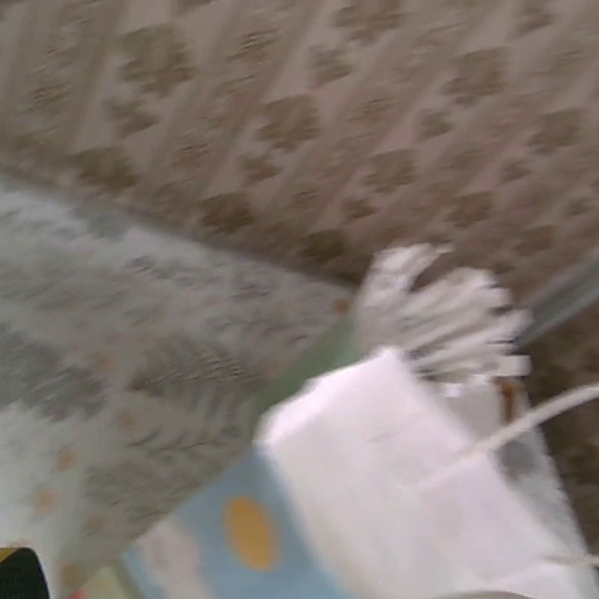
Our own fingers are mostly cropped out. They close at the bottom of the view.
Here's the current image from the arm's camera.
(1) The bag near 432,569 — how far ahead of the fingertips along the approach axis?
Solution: about 183 millimeters
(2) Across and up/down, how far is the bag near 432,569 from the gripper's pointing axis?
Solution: right 65 millimeters, then down 188 millimeters
